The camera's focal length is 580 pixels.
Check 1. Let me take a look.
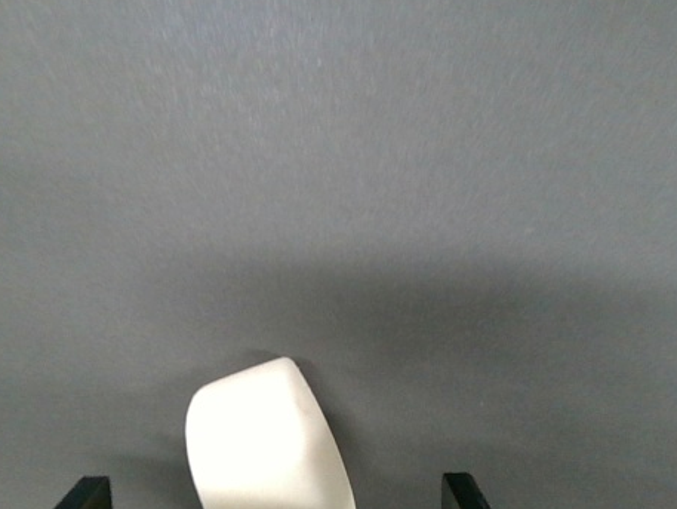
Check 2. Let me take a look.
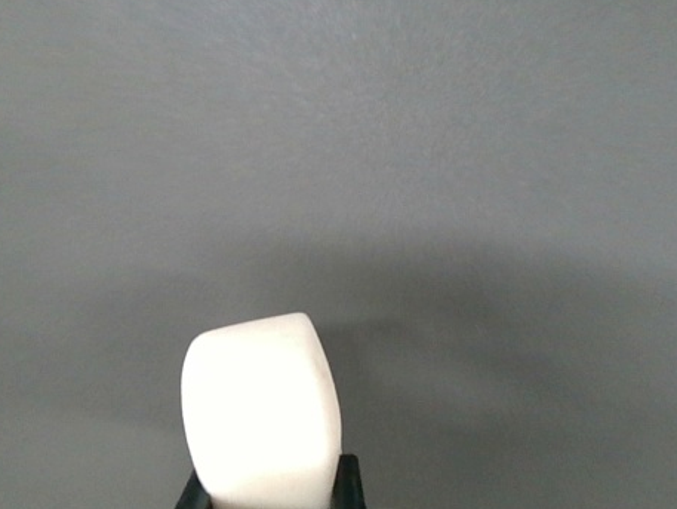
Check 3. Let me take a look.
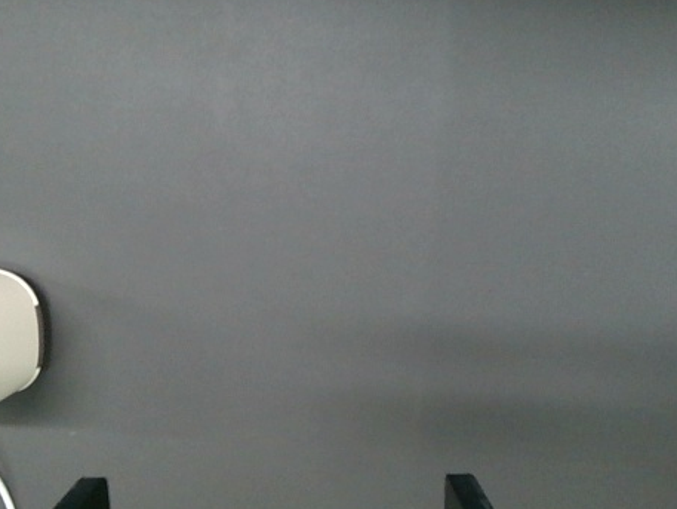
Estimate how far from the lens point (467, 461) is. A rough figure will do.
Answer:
60 cm
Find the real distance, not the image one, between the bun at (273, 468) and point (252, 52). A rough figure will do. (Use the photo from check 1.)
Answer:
12 cm
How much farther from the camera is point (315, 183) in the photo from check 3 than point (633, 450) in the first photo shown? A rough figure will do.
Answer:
39 cm
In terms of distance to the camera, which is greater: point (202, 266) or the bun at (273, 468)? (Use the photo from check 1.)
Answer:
Point (202, 266)
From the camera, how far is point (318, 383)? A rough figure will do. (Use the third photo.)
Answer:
60 cm
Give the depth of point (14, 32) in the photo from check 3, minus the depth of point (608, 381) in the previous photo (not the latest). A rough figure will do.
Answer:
35 cm
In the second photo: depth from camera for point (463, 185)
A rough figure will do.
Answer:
21 cm
